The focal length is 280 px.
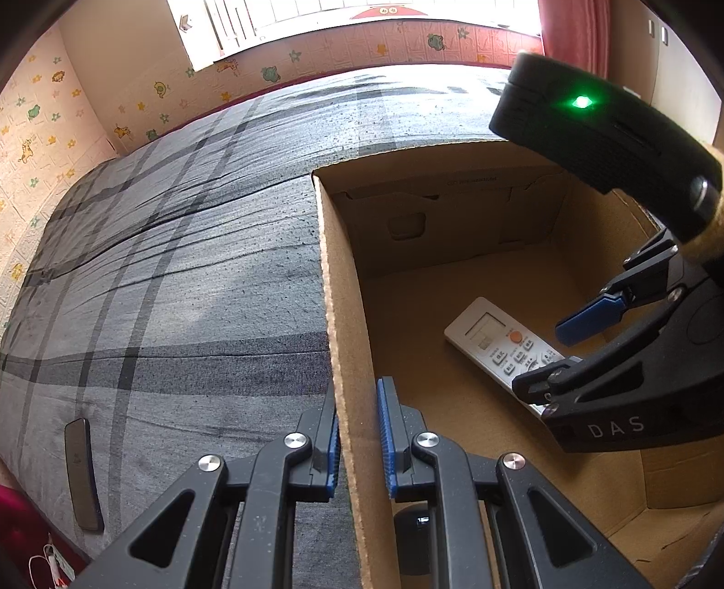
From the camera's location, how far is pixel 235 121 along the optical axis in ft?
1.901

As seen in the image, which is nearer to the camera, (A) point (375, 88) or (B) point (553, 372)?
(B) point (553, 372)

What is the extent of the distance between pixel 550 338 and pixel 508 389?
68mm

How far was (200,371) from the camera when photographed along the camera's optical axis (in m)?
0.222

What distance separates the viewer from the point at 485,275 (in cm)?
23.1

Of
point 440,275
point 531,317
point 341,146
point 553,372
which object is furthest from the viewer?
point 341,146

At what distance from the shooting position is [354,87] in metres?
0.561

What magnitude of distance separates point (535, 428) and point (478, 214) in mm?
169

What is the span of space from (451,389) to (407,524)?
99 millimetres

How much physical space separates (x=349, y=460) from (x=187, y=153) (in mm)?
757

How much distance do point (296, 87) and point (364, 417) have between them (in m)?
0.859

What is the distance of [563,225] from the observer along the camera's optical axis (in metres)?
0.213

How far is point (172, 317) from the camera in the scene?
0.266m

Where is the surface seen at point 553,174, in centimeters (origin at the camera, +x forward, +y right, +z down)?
(17.8, 15.7, -10.1)

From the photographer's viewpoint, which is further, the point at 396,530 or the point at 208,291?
the point at 208,291

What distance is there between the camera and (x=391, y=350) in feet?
0.687

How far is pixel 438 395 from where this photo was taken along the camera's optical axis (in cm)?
18.4

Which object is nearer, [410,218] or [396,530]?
[396,530]

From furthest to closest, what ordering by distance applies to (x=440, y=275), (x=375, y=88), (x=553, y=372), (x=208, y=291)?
(x=375, y=88), (x=208, y=291), (x=440, y=275), (x=553, y=372)

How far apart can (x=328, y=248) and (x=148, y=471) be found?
0.859 ft

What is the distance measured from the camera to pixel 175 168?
0.517 meters

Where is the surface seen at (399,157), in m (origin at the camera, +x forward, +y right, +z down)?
(0.165, 0.024, -0.088)

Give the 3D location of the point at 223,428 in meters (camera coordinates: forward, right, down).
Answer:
(0.189, -0.112, 0.106)
